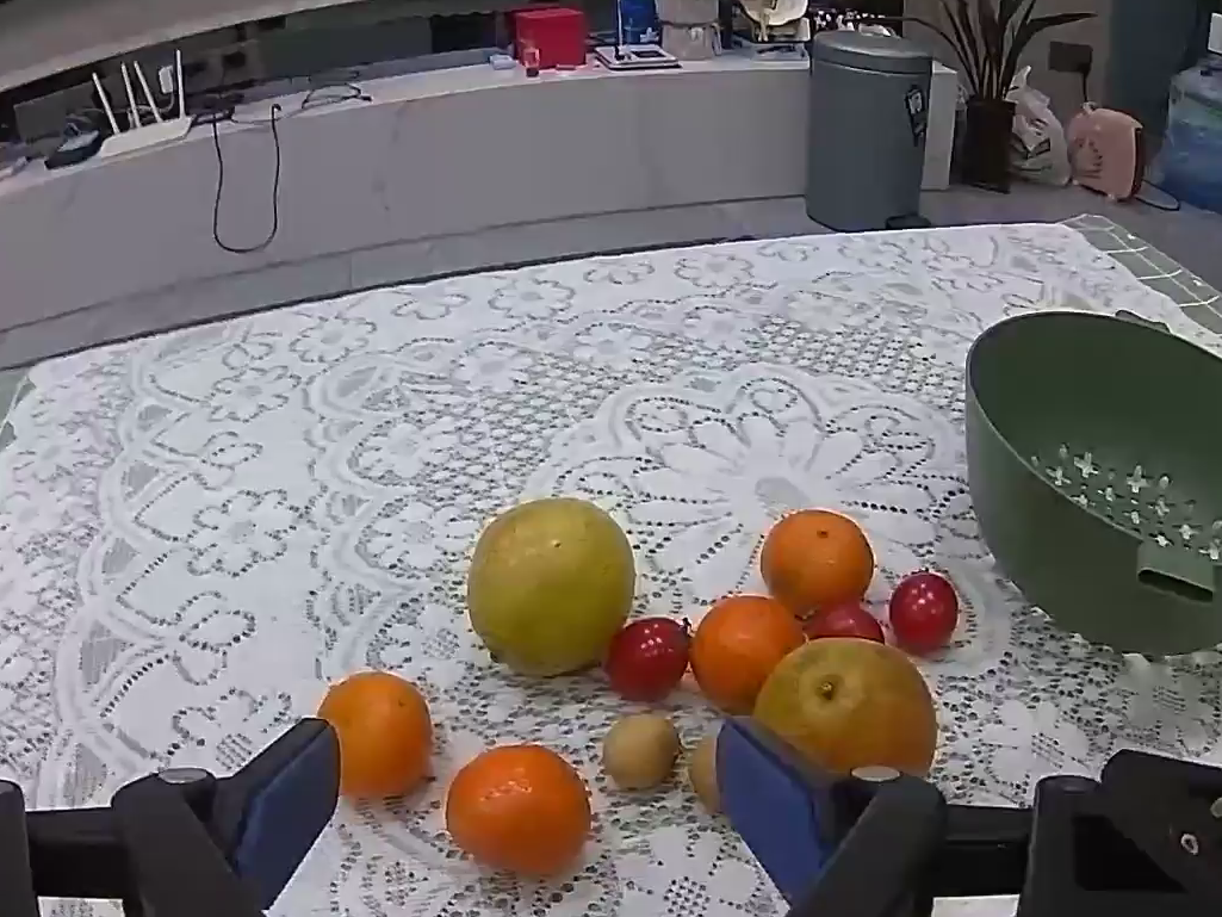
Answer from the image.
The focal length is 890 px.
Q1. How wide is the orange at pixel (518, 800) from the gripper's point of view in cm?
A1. 4.7 centimeters.

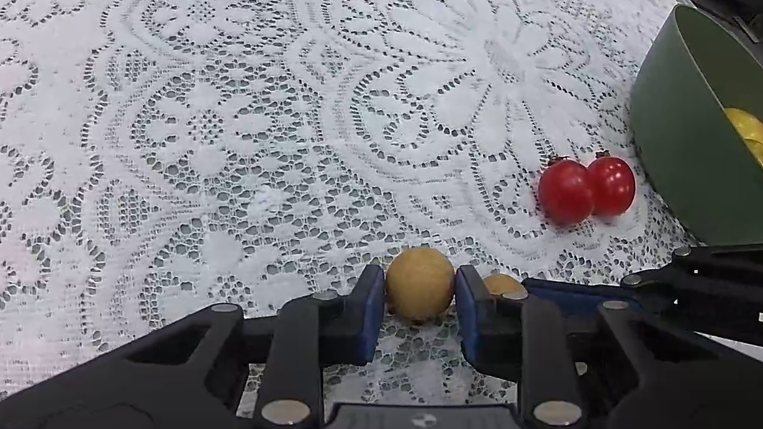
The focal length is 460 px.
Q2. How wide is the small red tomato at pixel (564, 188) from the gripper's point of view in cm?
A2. 2.7 centimeters.

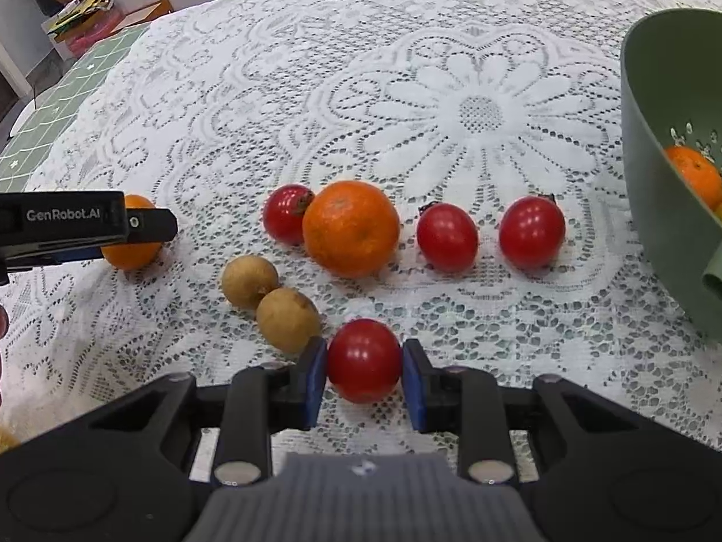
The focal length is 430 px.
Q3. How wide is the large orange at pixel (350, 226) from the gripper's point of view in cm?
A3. 4.3 centimeters.

